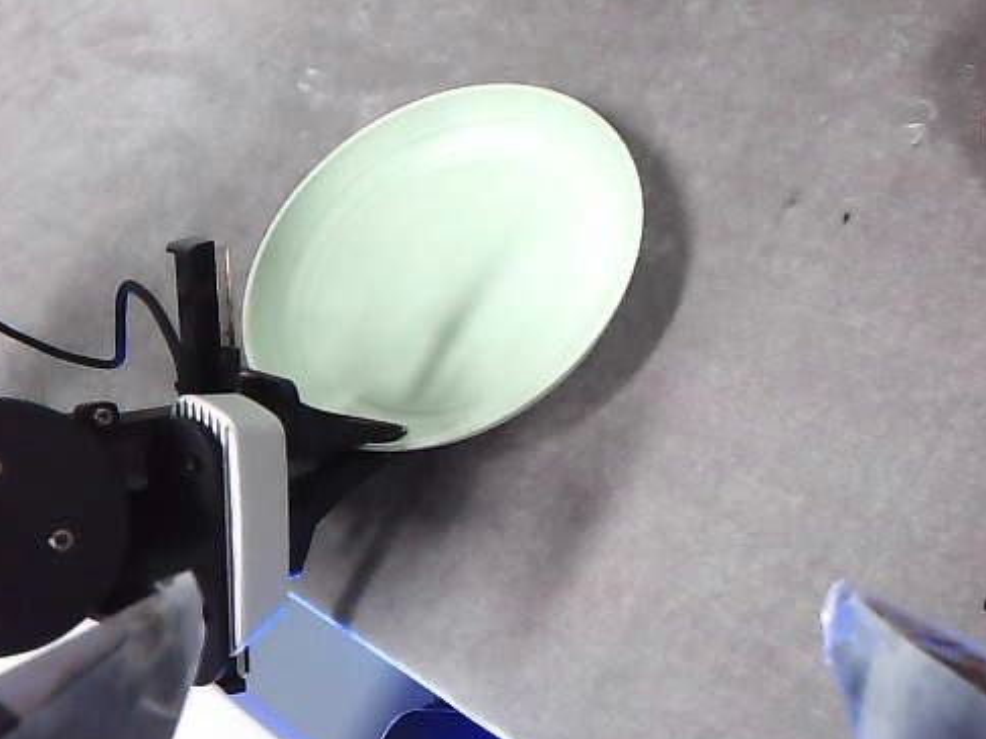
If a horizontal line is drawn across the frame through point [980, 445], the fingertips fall below it.
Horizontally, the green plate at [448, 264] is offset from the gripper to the left.
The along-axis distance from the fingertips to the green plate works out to 33.4 centimeters.
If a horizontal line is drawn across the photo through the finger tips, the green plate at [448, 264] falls above it.
